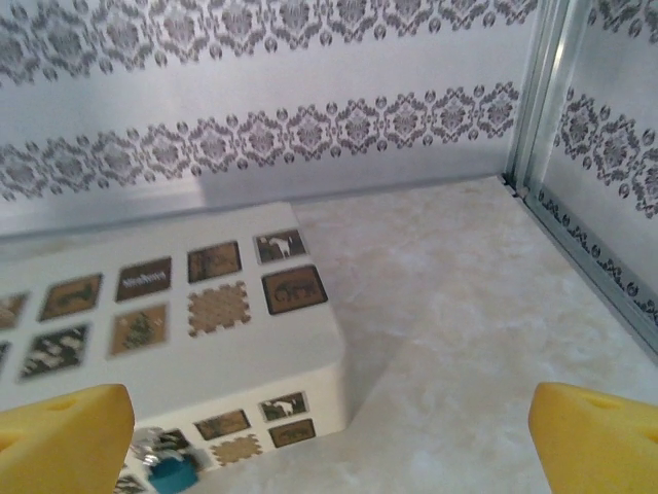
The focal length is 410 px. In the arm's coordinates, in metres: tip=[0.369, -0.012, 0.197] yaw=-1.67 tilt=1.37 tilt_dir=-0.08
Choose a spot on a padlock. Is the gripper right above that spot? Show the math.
Padlock: at (170, 468)
Where the gripper would land: below the picture
Error right in the picture ≈ -0.110 m
Error up in the picture ≈ 0.059 m
Picture right, in the arm's axes = (cos(yaw), sin(yaw)) = (cos(-1.67), sin(-1.67)) = (-0.099, -0.995)
Picture up, in the arm's axes = (-sin(yaw), cos(yaw)) = (0.995, -0.099)
Move = error right × picture right + error up × picture up = -0.110 × (-0.099, -0.995) + 0.059 × (0.995, -0.099) = (0.070, 0.104) m
Target = tip + move = (0.369, -0.012) + (0.070, 0.104) = (0.439, 0.092) m
Length of the move = √(0.070² + 0.104²) = 0.125 m
Lined up (within 0.02 m)? 0.125 ≥ 0.02, so no
